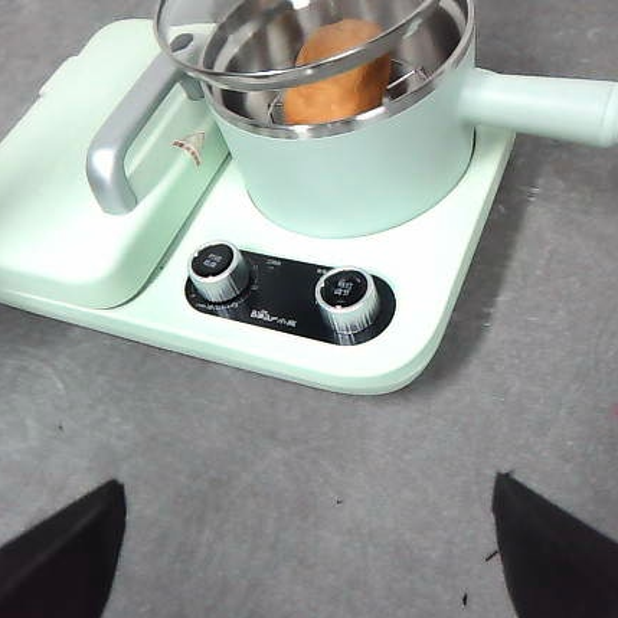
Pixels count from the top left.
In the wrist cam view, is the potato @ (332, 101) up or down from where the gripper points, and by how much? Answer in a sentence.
The potato @ (332, 101) is 0.067 metres up.
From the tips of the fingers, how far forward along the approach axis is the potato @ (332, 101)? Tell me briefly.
The potato @ (332, 101): 0.272 metres.
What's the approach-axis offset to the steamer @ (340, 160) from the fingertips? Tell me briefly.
0.253 metres more.
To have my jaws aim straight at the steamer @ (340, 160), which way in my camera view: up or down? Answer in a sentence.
Move up in the image.
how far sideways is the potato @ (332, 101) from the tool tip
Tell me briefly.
For the potato @ (332, 101): 0.012 metres to the right.
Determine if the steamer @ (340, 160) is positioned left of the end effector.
no
